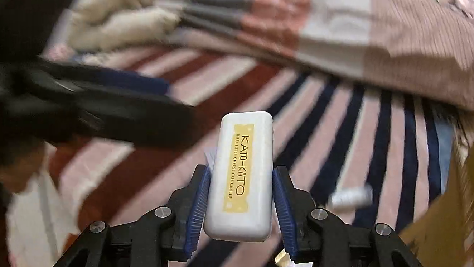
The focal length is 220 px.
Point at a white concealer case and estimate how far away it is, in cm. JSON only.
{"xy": [240, 176], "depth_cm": 11.4}
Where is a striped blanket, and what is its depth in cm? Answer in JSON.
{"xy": [309, 100], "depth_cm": 42.9}
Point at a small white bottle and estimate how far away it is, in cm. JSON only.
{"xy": [351, 195], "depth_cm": 24.1}
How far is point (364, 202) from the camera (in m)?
0.24
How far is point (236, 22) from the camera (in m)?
0.54
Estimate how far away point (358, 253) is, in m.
0.06
